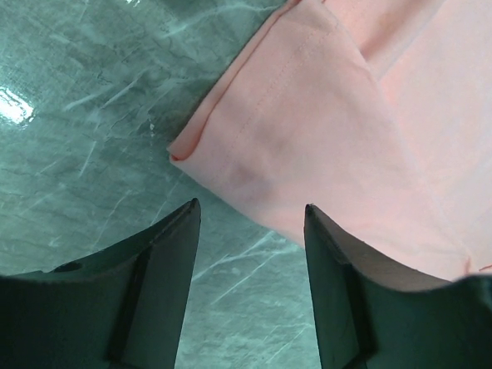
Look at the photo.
Along where the gripper points, the separation between its tips and the bare marble at (83,95) is 1.5 inches.
With respect to the fingers, the bare marble at (83,95) is located on the left.
